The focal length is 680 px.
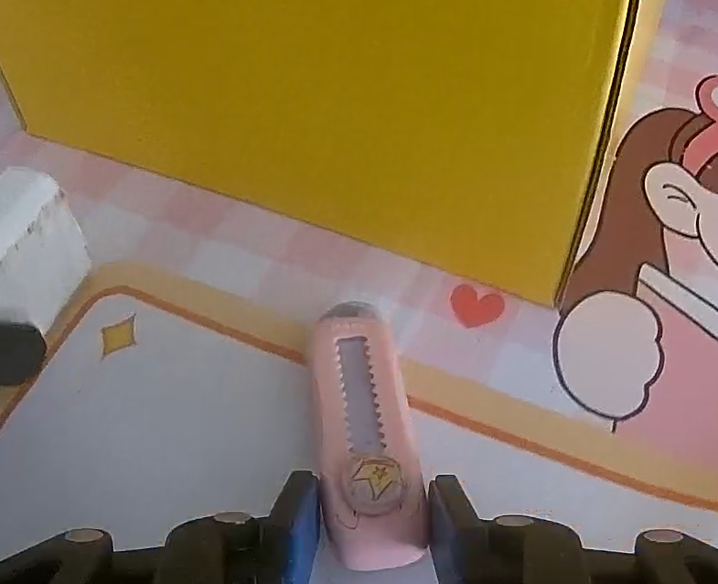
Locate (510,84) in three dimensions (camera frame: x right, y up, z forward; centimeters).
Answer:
(3.5, 4.8, 14.9)

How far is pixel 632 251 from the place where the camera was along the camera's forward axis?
217mm

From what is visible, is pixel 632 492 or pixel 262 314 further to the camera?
pixel 262 314

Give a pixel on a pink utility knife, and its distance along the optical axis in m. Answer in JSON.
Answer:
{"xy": [366, 441], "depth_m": 0.145}

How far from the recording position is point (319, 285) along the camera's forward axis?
214mm

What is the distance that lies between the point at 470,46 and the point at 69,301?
0.153 m

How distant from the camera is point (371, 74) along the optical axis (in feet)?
0.547

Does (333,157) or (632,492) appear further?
(333,157)

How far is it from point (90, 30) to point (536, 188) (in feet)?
0.492

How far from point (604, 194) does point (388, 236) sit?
0.083 metres

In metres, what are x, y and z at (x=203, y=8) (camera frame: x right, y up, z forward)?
(-0.043, 0.078, 0.174)

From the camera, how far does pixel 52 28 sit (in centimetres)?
21.0

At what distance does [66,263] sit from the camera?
7.77 inches

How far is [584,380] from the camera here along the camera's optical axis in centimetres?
18.8

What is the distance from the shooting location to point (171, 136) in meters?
0.228

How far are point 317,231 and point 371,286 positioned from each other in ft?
0.098

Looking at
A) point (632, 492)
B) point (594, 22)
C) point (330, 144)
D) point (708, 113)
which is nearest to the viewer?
point (594, 22)

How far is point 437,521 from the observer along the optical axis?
4.77 inches
